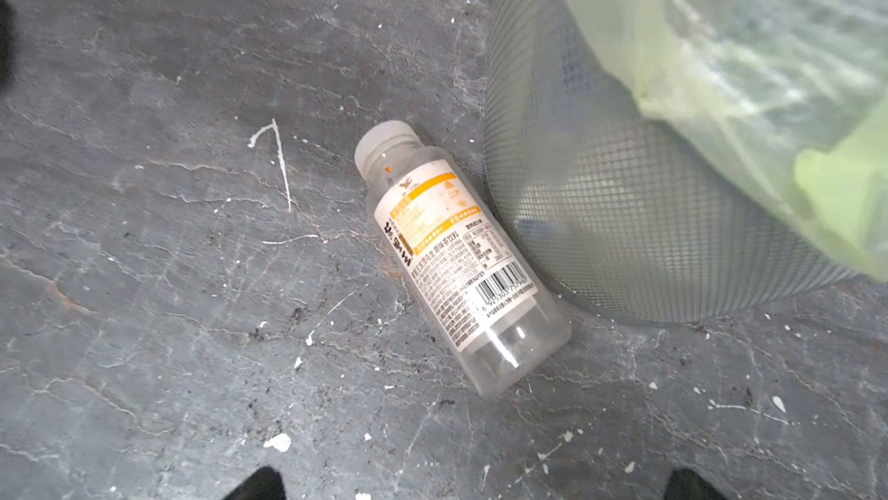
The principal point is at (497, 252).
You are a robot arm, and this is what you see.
Prompt: Where does the bottle lie, in mm, relative to the point between the gripper's closed fingertips? Use camera axes x forward, y left, z up.
Response: [86, -12, 24]

